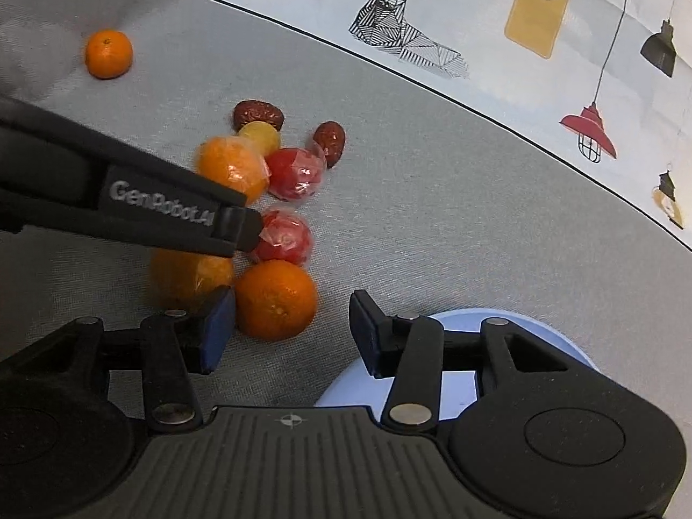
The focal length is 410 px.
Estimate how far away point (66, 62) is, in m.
0.257
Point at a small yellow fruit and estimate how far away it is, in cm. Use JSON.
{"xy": [262, 134], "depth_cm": 23.4}
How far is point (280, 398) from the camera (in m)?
0.163
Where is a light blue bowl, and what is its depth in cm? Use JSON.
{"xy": [354, 387], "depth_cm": 13.9}
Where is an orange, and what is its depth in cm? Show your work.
Position in the image: (276, 294)
Edges: (274, 260), (279, 340)
Size in pixels = sqrt((279 - 274)^2 + (340 - 260)^2) = 80 px
Real size ≈ 3.5 cm
Distance from the camera = focal length * real size / size in pixels = 410 * 3.5 / 80 = 17.9 cm
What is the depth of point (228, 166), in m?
0.203
